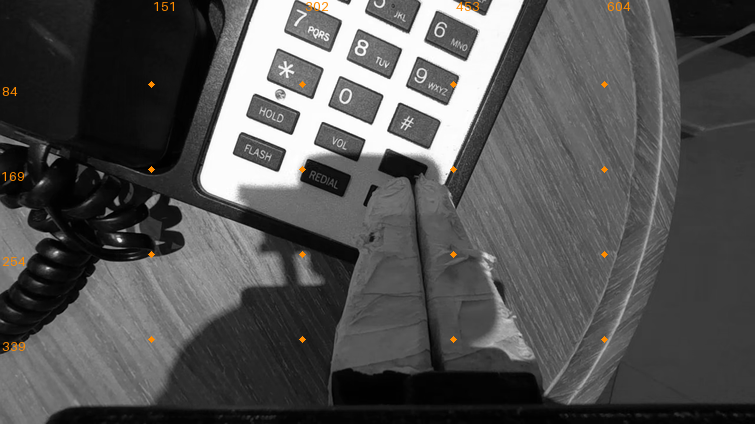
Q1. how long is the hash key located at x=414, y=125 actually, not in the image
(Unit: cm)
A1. approximately 1.5 centimetres

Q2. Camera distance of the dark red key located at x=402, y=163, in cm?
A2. approximately 12.3 centimetres

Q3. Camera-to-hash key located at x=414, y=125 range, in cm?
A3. approximately 12.1 centimetres

